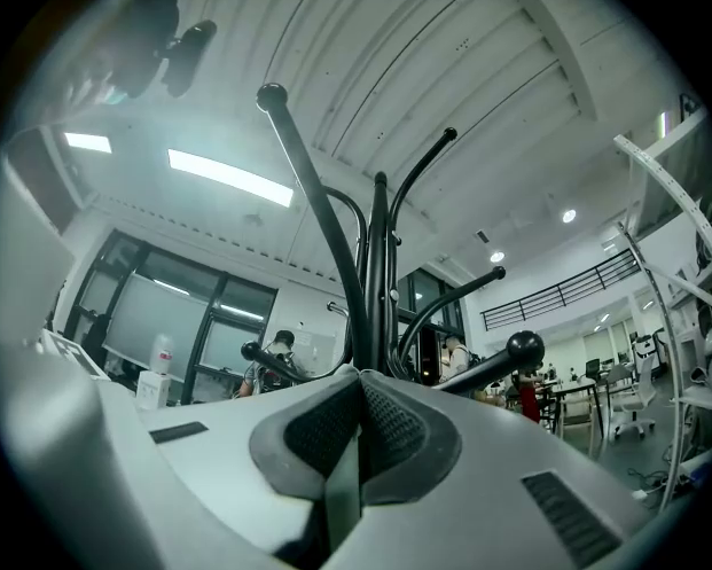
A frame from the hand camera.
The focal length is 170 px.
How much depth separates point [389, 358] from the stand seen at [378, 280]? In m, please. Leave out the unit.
0.04

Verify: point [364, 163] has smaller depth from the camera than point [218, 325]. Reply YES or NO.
YES

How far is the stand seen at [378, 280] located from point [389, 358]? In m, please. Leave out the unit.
0.08

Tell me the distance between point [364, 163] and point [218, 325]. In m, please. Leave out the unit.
2.89

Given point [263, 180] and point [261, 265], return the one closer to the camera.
point [263, 180]

